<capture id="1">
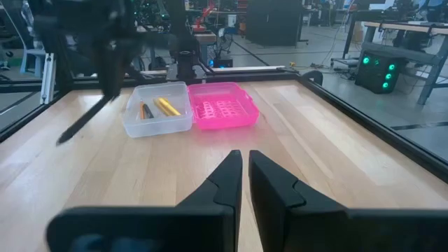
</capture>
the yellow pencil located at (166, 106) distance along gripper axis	39 cm
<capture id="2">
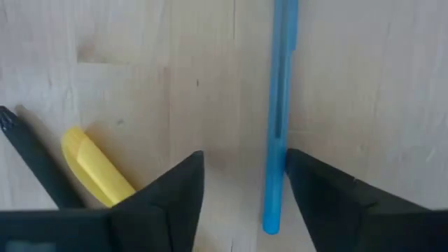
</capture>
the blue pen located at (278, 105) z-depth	9 cm
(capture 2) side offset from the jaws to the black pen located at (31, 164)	10 cm to the left
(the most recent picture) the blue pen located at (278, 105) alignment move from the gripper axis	1 cm to the right, then 3 cm up
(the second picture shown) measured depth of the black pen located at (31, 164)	10 cm
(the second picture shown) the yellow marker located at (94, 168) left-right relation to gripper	left
